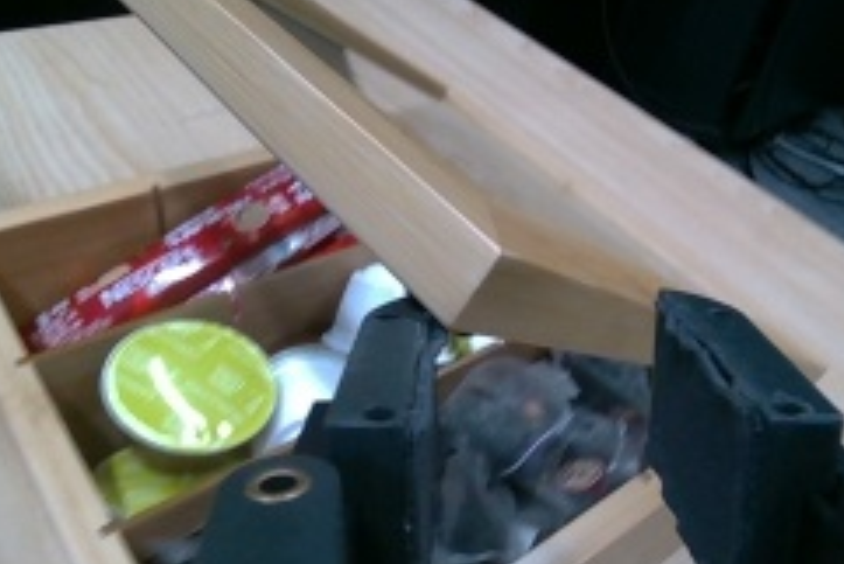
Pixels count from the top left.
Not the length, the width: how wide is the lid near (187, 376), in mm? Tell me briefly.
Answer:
The width across the lid near (187, 376) works out to 51 mm.
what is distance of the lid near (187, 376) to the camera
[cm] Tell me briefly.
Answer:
Relative to the camera, the lid near (187, 376) sits at a depth of 24.3 cm.
